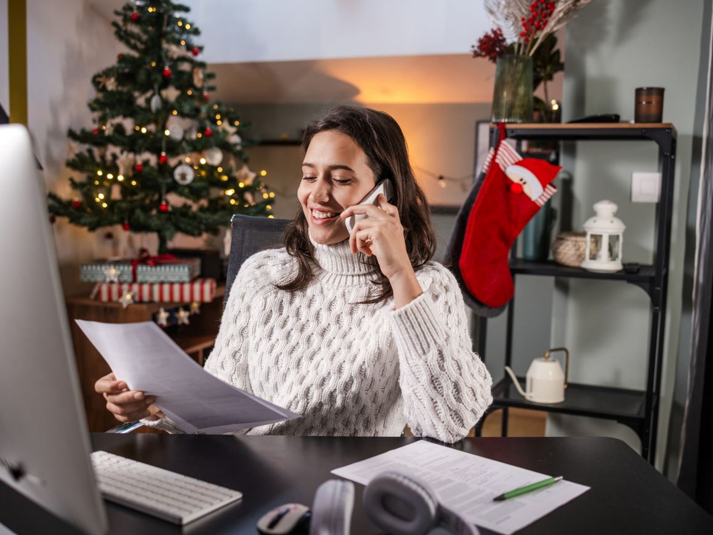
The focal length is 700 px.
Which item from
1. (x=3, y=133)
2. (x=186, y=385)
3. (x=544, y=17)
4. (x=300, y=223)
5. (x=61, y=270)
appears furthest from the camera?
(x=61, y=270)

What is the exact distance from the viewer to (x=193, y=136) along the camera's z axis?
338 centimetres

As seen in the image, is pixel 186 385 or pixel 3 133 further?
pixel 186 385

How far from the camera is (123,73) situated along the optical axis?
3355 millimetres

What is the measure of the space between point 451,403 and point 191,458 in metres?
0.44

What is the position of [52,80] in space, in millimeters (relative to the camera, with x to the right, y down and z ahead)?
(-1502, -923, 3438)

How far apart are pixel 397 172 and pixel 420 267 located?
0.20 m

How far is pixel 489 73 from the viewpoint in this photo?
175 inches

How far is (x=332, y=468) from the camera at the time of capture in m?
0.92

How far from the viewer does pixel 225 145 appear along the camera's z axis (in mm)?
3517

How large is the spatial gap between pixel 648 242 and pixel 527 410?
1586 mm

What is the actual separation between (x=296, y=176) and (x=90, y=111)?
2.33m

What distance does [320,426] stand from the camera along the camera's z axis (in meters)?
1.33

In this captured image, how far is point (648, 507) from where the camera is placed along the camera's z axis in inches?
32.4

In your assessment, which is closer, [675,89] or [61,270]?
[675,89]

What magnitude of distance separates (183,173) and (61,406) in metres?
2.98

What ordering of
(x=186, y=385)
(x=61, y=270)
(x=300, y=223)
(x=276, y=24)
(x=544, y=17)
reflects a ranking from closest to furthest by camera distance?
1. (x=186, y=385)
2. (x=300, y=223)
3. (x=544, y=17)
4. (x=61, y=270)
5. (x=276, y=24)

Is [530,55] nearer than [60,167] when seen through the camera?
Yes

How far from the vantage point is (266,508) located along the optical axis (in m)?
0.79

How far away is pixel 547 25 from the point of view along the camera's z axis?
240 centimetres

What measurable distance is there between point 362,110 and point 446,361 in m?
0.55

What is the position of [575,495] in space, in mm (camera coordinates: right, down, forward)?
(267, 278, 850)

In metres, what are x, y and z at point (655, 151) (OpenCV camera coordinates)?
(1.07, -0.42, 2.50)
